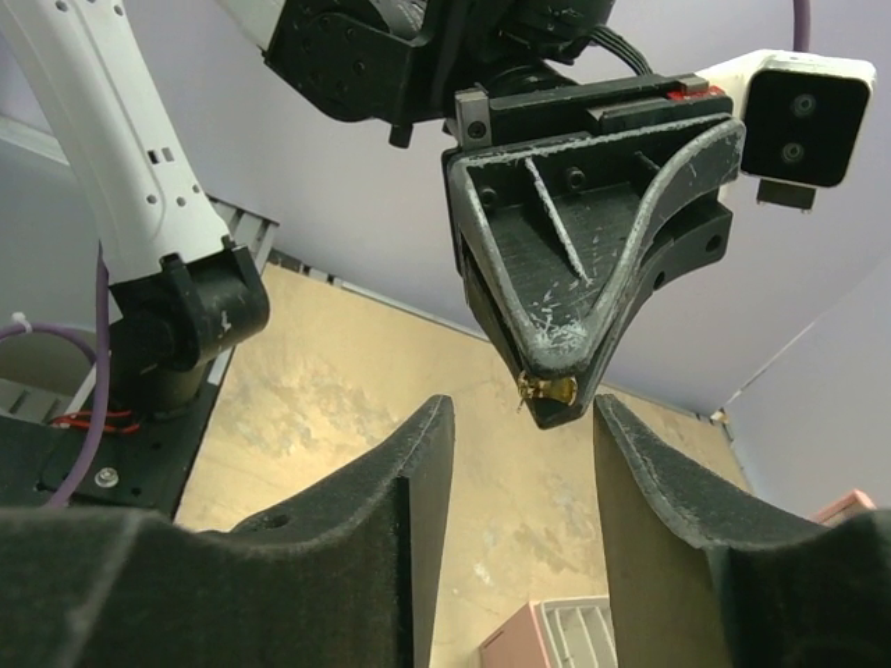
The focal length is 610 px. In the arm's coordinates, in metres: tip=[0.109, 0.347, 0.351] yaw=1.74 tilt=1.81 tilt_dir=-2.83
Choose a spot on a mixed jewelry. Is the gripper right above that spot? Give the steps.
Mixed jewelry: at (547, 394)
Going straight down, the gripper lands at: (522, 405)
Gap right in the picture ≈ 0.004 m
Gap up in the picture ≈ 0.001 m
Picture right, in the arm's axes = (cos(yaw), sin(yaw)) = (cos(1.74), sin(1.74)) = (-0.168, 0.986)
Picture up, in the arm's axes = (-sin(yaw), cos(yaw)) = (-0.986, -0.168)
Move = gap right · picture right + gap up · picture up = 0.004 · (-0.168, 0.986) + 0.001 · (-0.986, -0.168) = (-0.002, 0.004) m
Goal = tip + move = (0.109, 0.347) + (-0.002, 0.004) = (0.107, 0.351) m
Distance to move = √((-0.002)² + 0.004²) = 0.004 m
Lined up (within 0.02 m)? 0.004 < 0.02, so yes
